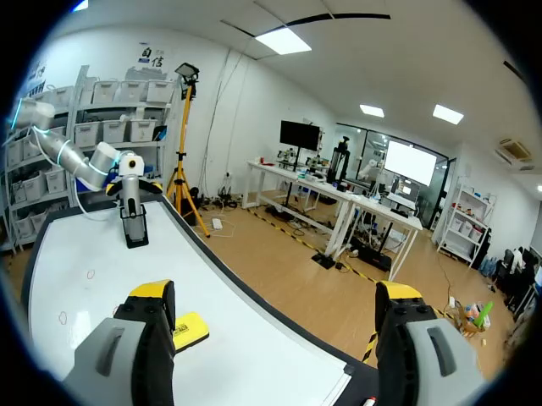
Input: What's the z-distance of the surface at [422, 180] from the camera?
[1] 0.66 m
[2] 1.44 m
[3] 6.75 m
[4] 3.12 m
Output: [2] 1.44 m
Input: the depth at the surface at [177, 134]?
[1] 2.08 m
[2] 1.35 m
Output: [1] 2.08 m
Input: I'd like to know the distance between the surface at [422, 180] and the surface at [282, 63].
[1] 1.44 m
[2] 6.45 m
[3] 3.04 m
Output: [3] 3.04 m
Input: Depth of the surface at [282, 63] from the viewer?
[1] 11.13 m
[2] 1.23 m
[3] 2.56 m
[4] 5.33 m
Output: [3] 2.56 m
